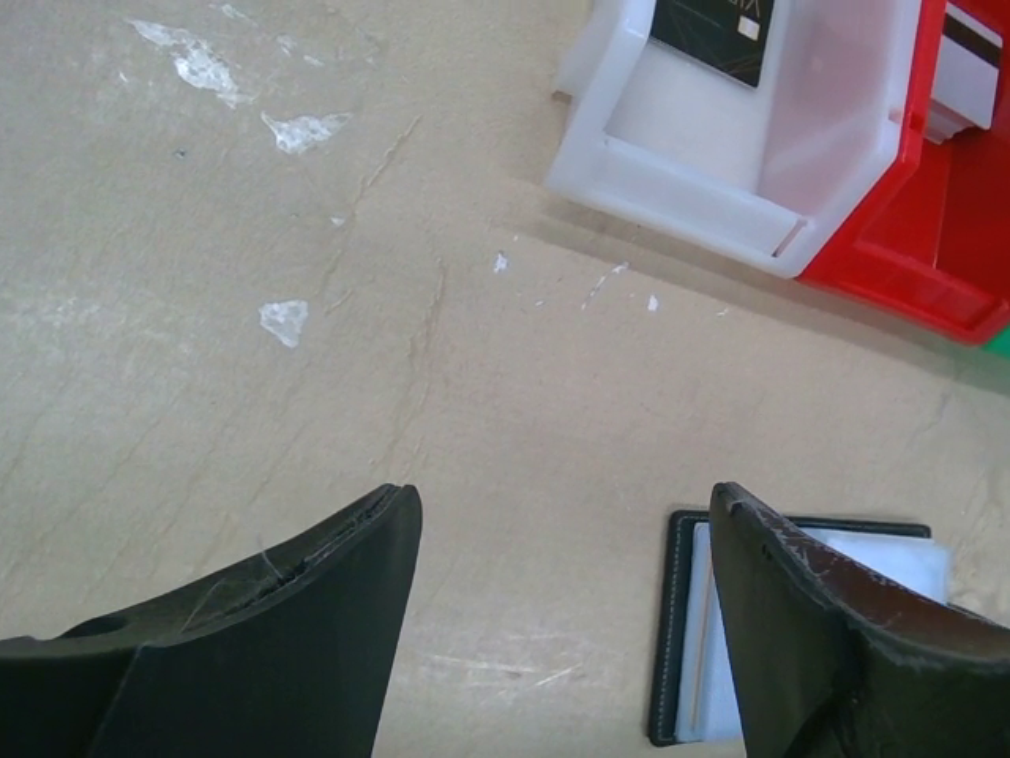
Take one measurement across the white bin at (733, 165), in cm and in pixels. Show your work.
Actual size ~ 12.7 cm
Opposite edges: (570, 111), (899, 143)
Apparent size = sqrt((899 - 570)**2 + (143 - 111)**2) = 331 px
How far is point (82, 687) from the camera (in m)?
0.051
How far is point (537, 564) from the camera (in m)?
0.281
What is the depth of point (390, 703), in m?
0.257
